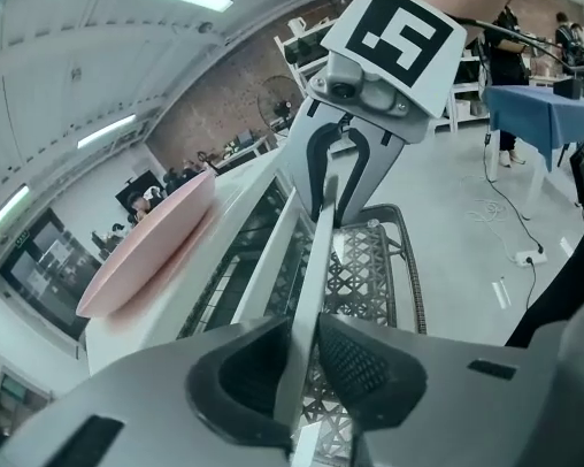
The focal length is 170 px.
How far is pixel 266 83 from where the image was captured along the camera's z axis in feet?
9.228

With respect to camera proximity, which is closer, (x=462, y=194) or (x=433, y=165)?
(x=462, y=194)

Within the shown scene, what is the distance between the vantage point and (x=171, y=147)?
14.430ft

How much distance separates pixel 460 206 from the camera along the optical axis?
37.45 inches

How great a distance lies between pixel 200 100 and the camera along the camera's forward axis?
3323 mm

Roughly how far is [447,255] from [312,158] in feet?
3.657

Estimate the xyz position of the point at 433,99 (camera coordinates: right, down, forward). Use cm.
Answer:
(11.4, -11.0, 9.3)

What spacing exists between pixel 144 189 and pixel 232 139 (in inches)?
114.17

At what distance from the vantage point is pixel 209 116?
140.60 inches

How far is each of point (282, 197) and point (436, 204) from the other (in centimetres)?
138.8

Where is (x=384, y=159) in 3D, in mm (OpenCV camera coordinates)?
(78, -63, 128)

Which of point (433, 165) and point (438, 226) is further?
point (433, 165)

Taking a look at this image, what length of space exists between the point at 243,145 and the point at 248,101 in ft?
3.183

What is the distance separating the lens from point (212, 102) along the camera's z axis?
3.319 meters

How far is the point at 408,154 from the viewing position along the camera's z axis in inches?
71.57

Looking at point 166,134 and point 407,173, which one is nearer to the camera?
point 407,173

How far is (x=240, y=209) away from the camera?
20.5 centimetres

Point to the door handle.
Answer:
(317, 259)
